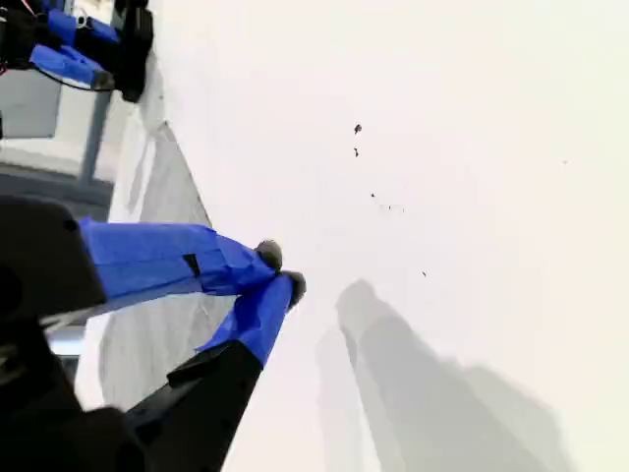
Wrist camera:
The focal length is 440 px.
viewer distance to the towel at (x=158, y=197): 405 mm
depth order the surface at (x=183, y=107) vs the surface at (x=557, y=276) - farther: The surface at (x=183, y=107)
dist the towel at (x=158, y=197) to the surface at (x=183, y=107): 83 mm
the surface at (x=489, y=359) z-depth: 106 mm
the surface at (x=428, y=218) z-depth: 130 mm
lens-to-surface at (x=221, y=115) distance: 302 mm
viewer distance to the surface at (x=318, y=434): 154 mm
